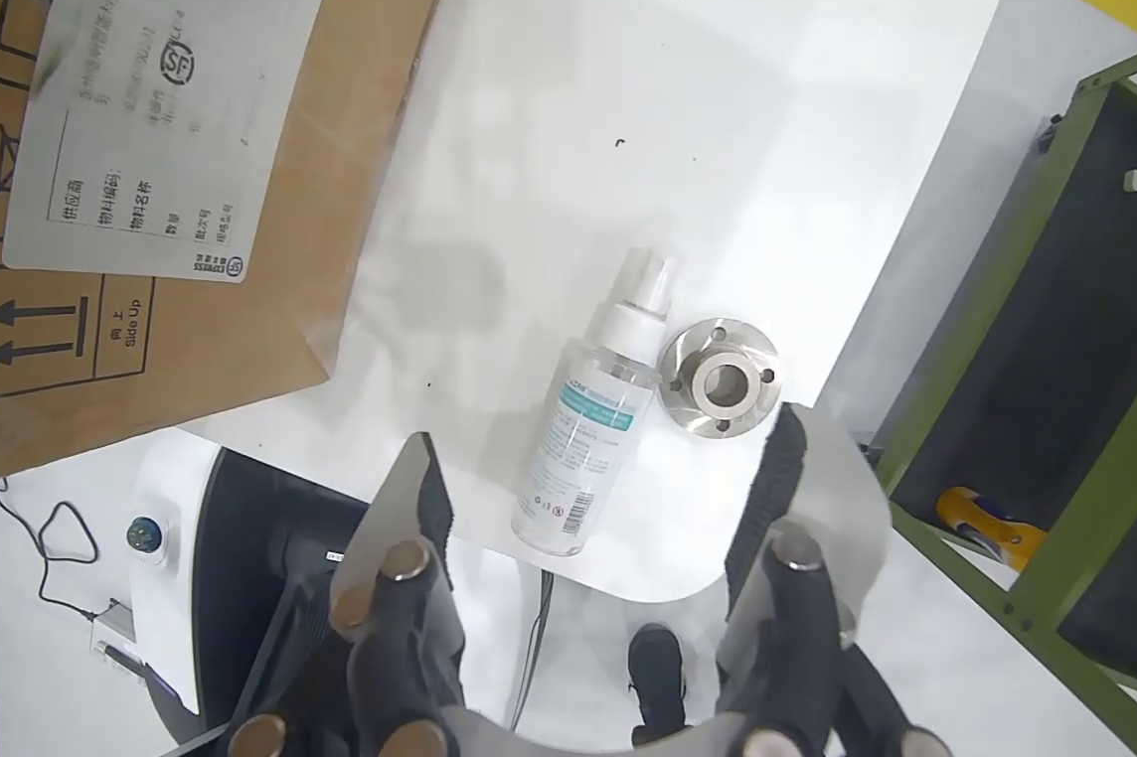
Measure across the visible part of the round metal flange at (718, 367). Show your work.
True span ≈ 5.7 cm
Endpoints: (715, 318), (724, 438)
Apparent span = √((724 - 715)² + (438 - 318)²) = 120 px
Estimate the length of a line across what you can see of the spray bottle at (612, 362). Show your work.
True span ≈ 14.5 cm
Endpoints: (545, 551), (652, 251)
Apparent span = √((652 - 545)² + (551 - 251)²) = 319 px
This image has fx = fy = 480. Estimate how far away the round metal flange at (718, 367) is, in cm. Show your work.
Depth = focal length × true span / apparent span = 480 × 5.7 / 120 = 22.8 cm
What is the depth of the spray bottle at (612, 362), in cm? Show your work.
Depth = focal length × true span / apparent span = 480 × 14.5 / 319 = 21.8 cm
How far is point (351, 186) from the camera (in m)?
0.202
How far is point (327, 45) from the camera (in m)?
0.156
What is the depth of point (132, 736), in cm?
118.3
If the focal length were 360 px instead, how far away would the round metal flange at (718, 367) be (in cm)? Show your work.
Depth = focal length × true span / apparent span = 360 × 5.7 / 120 = 17.1 cm
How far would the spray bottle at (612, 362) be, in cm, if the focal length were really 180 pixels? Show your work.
Depth = focal length × true span / apparent span = 180 × 14.5 / 319 = 8.2 cm
